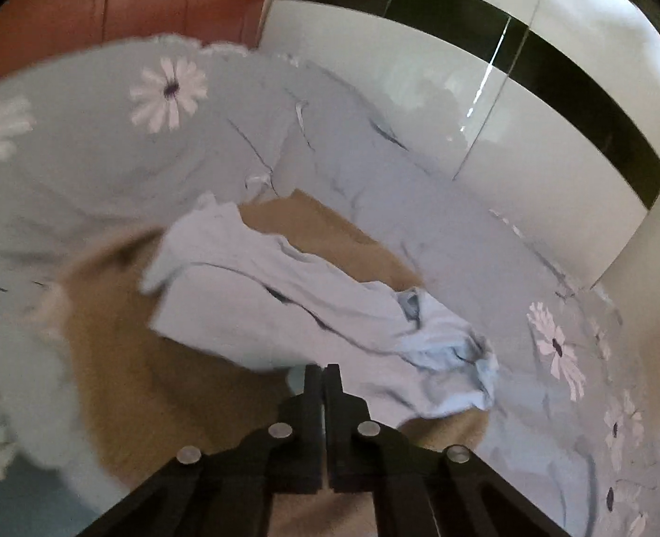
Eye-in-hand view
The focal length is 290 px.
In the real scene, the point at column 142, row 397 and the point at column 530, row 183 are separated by 1447 mm, point to point.
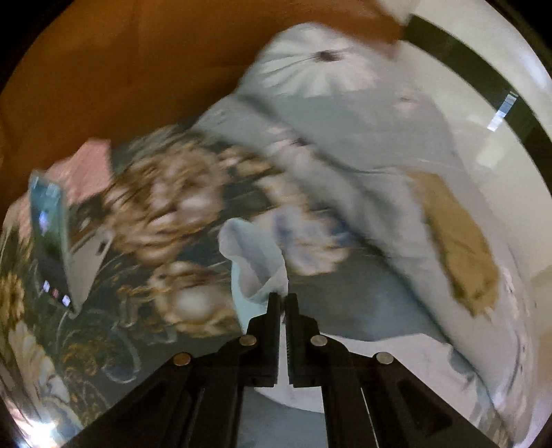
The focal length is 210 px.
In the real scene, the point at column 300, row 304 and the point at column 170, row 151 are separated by 353 mm, point to point.
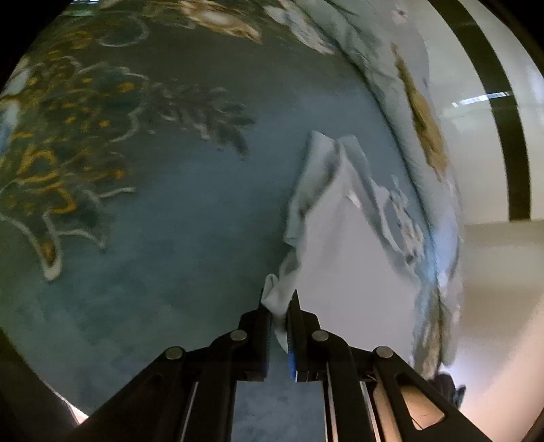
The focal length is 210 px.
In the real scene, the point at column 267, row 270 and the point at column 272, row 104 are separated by 192 mm, point to point.
